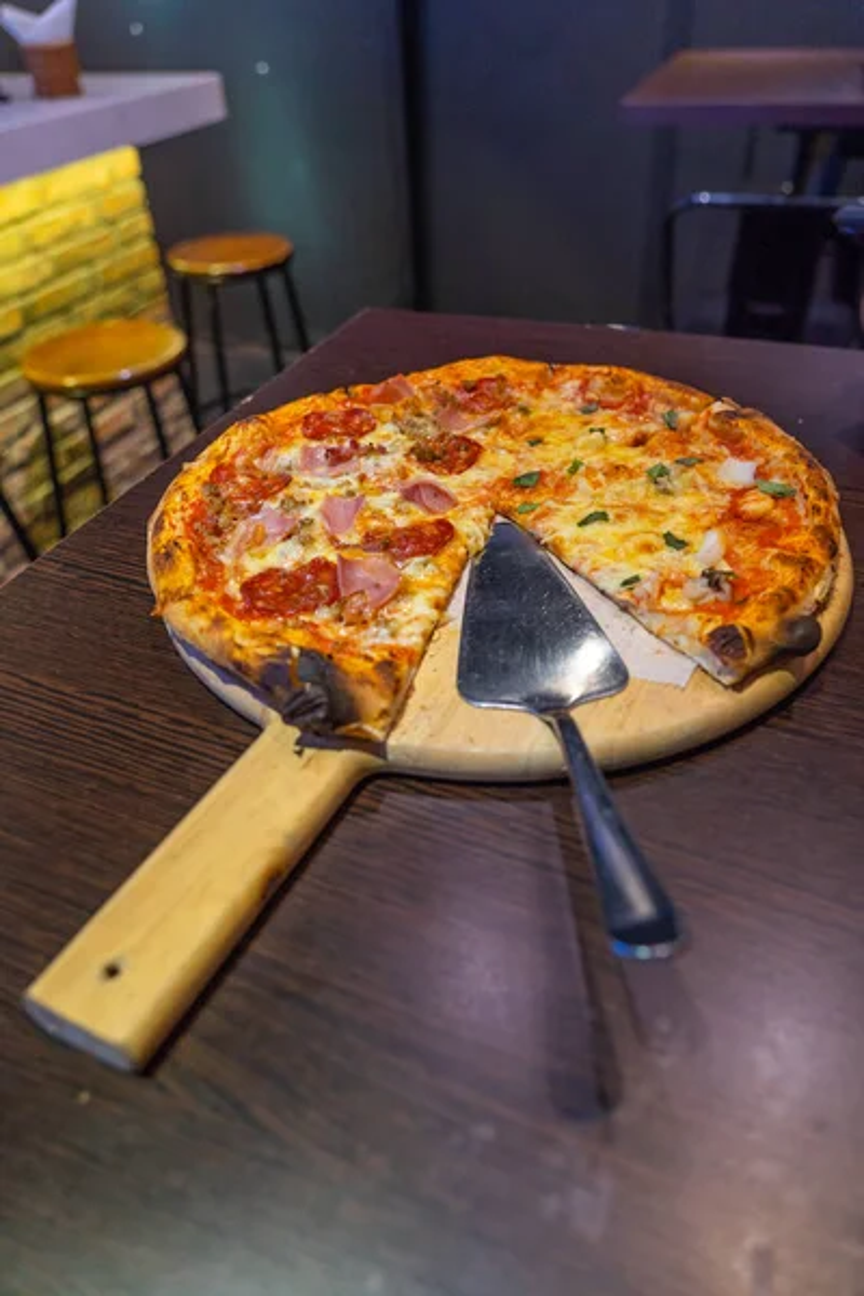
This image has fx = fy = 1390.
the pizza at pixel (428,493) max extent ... 33.9 cm
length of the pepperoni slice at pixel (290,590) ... 4.7 cm
